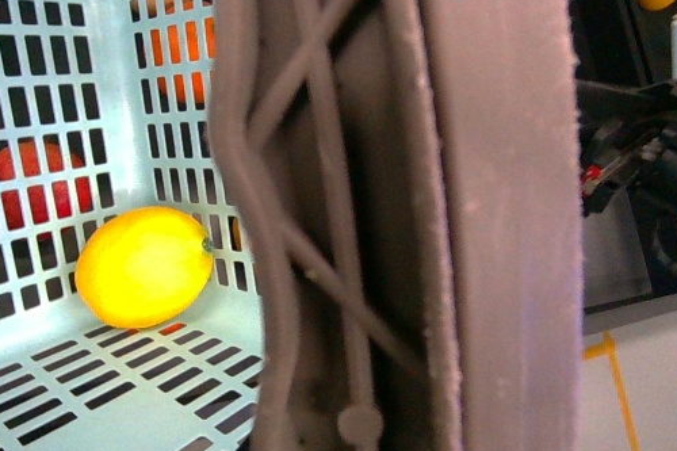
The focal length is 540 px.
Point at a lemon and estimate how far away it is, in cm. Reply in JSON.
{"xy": [145, 264], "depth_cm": 29.0}
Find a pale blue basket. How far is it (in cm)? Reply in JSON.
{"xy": [37, 413], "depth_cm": 25.0}
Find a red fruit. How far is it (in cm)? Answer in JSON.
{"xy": [4, 163], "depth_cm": 28.0}
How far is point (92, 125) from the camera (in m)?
0.31
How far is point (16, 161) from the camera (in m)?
0.29
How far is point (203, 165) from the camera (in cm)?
30.0
